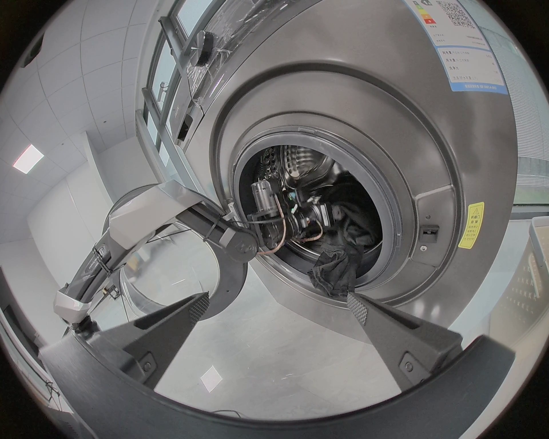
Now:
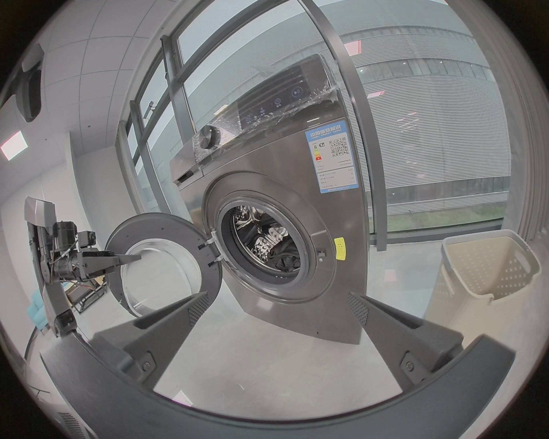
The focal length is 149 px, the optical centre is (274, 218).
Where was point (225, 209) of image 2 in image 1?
[242, 162]
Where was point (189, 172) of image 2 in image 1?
[187, 119]
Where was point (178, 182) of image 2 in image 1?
[180, 141]
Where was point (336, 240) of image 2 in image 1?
[472, 208]
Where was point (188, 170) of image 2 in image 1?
[185, 115]
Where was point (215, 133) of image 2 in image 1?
[213, 40]
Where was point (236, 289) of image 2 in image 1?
[268, 278]
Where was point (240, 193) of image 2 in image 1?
[265, 126]
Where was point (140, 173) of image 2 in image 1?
[166, 160]
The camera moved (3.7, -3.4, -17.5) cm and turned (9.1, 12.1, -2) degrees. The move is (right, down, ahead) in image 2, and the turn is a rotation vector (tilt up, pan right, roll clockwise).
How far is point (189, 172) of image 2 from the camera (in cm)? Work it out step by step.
In image 1: (187, 119)
Lens distortion: too large to triangulate
Depth ~ 41.5 cm
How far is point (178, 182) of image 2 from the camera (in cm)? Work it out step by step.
In image 1: (180, 141)
Lens distortion: too large to triangulate
Depth ~ 47.9 cm
